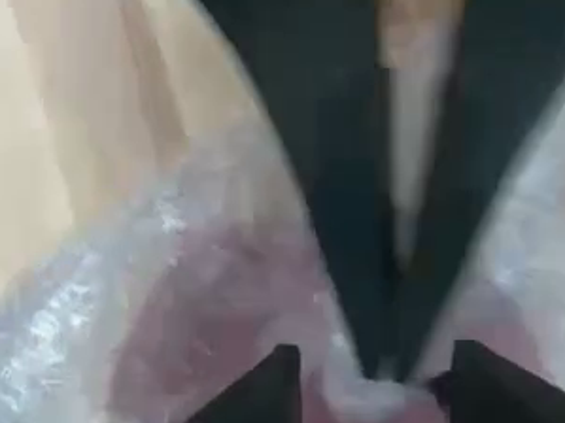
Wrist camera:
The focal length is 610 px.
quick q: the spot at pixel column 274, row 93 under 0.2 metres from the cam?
yes

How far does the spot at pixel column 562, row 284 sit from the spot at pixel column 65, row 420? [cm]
17.5 centimetres or so.

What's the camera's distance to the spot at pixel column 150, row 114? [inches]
Its depth is about 8.6 inches.

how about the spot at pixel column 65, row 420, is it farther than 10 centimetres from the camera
yes

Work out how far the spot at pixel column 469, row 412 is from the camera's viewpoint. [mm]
I'd estimate 90 millimetres.

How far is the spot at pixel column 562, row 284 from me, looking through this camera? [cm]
It's roughly 20.1 centimetres from the lens.

